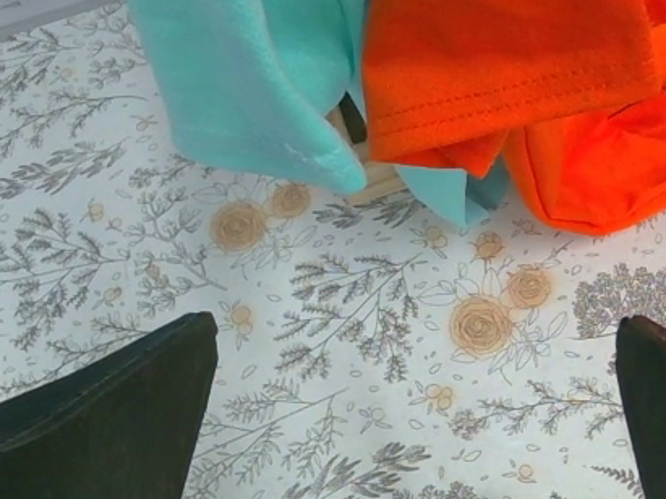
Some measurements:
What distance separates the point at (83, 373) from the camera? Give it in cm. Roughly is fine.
11 centimeters

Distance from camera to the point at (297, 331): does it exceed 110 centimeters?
no

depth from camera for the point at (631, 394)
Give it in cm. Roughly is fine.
13 centimeters

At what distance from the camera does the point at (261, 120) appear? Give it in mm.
188 millimeters

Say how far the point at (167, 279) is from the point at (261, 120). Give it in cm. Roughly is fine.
32 centimeters

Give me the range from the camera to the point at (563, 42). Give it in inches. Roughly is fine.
8 inches

